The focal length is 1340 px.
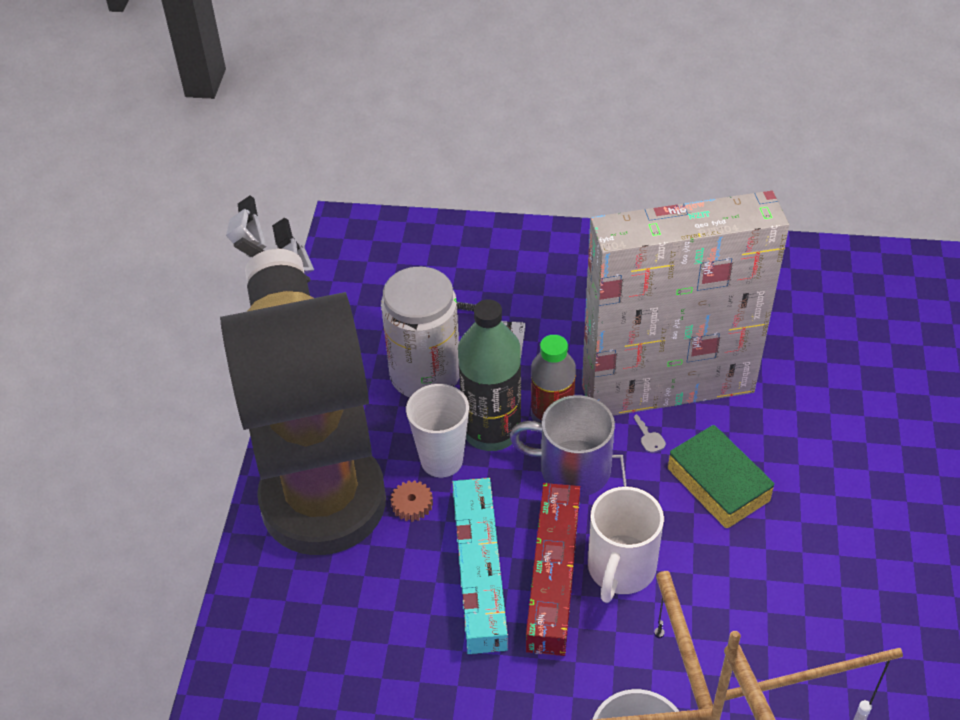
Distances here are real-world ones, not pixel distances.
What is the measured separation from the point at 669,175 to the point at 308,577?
179.7 centimetres

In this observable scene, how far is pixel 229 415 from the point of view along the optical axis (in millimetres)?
2601

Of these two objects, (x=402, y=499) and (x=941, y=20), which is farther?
(x=941, y=20)

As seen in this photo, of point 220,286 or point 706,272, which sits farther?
point 220,286

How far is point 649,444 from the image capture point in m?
1.555

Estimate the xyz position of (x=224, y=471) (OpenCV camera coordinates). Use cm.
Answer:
(-48.1, 21.0, 251.5)

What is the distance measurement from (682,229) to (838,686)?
49.3 centimetres

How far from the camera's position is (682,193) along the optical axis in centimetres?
297.4

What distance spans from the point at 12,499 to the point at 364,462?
4.044ft

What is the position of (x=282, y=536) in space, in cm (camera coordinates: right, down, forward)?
(-21.6, 19.3, 146.0)

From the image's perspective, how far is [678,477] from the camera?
1.521 m

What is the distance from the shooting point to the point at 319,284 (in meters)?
1.740

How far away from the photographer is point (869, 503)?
4.915 ft

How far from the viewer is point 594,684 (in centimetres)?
136.5

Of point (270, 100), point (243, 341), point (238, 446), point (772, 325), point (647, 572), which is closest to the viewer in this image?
point (243, 341)

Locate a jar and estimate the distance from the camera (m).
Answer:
(420,329), 1.508 m

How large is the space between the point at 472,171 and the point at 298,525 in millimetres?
1705

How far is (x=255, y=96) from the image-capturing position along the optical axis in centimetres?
323.4
